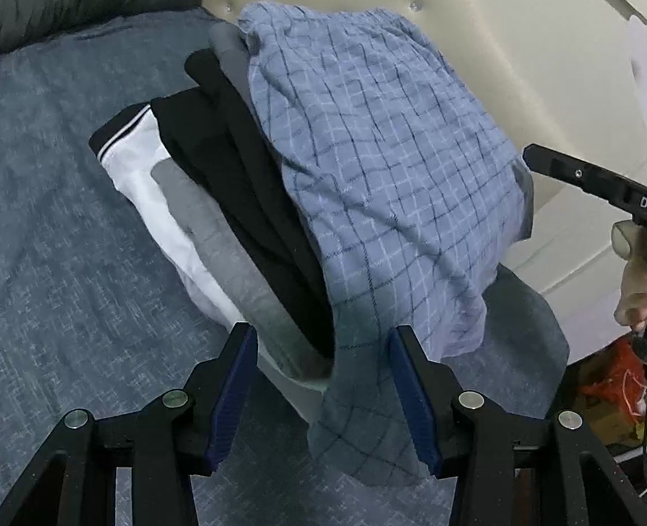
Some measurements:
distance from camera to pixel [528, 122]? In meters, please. Roughly 0.400 meters.
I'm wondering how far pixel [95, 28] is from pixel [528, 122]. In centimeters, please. I get 79.0 centimeters.
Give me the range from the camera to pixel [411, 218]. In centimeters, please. I'd estimate 14.4 centimeters.
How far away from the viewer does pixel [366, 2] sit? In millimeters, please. Somewhere near 430 millimeters.
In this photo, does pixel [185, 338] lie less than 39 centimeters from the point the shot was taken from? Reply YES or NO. YES.
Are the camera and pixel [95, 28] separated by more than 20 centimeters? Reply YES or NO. YES.
